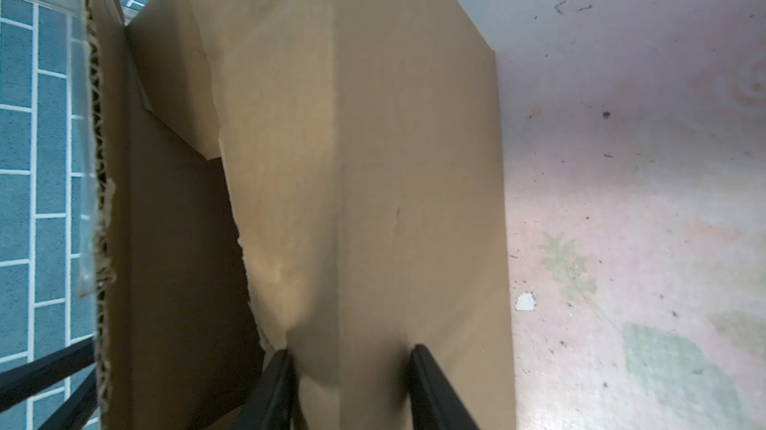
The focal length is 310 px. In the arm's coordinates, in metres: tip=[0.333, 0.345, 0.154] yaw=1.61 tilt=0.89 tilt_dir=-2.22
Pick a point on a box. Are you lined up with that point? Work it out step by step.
Box: pixel (295, 87)
Spot straight below the gripper: (498, 279)
Error right in the picture ≈ 0.008 m (measured parallel to the ground, though from here the point appears left of the landing spot)
Error up in the picture ≈ 0.072 m
Picture right, in the arm's axes = (cos(yaw), sin(yaw)) = (cos(1.61), sin(1.61)) = (-0.039, 0.999)
Picture up, in the arm's axes = (-sin(yaw), cos(yaw)) = (-0.999, -0.039)
Move = error right · picture right + error up · picture up = 0.008 · (-0.039, 0.999) + 0.072 · (-0.999, -0.039) = (-0.072, 0.005) m
Goal = tip + move = (0.333, 0.345) + (-0.072, 0.005) = (0.261, 0.350) m
Length of the move = √((-0.072)² + 0.005²) = 0.072 m
Lined up (within 0.02 m)? 0.072 ≥ 0.02, so no
